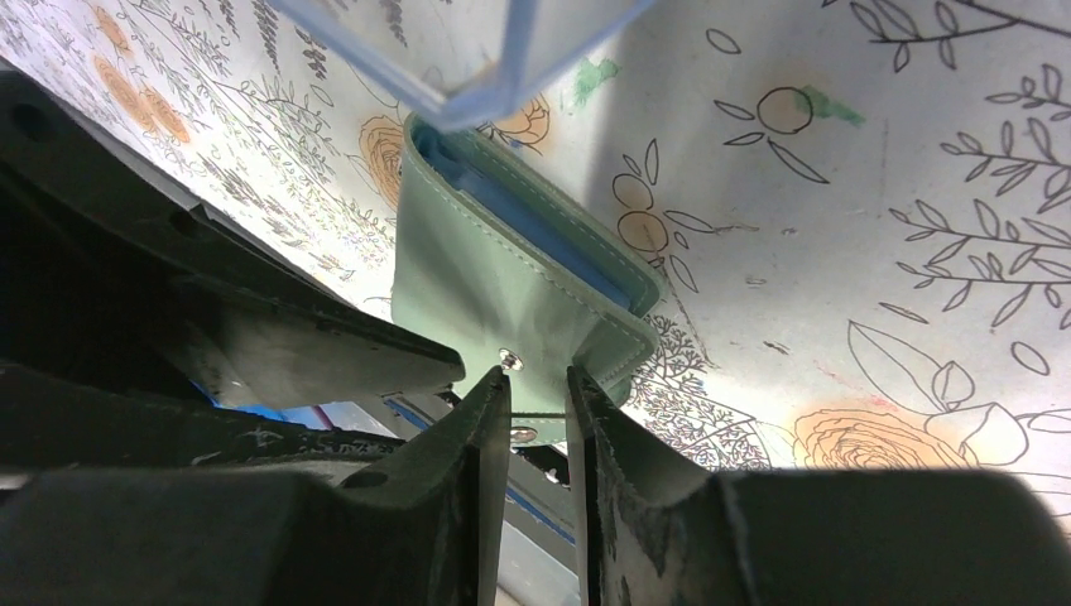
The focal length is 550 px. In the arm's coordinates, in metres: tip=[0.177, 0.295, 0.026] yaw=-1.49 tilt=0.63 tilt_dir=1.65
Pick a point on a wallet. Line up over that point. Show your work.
Wallet: pixel (526, 289)
Where the gripper would land: (547, 365)
Gap right in the image ≈ -0.006 m
Gap up in the image ≈ 0.027 m
Image right, in the arm's axes = (cos(yaw), sin(yaw)) = (cos(-1.49), sin(-1.49)) = (0.081, -0.997)
Image up, in the arm's axes = (-sin(yaw), cos(yaw)) = (0.997, 0.081)
Move = gap right × image right + gap up × image up = -0.006 × (0.081, -0.997) + 0.027 × (0.997, 0.081) = (0.026, 0.008) m
Goal = tip + move = (0.177, 0.295) + (0.026, 0.008) = (0.203, 0.303) m
Length of the move = √(0.026² + 0.008²) = 0.027 m
Already lined up (within 0.02 m)? 0.027 ≥ 0.02, so no
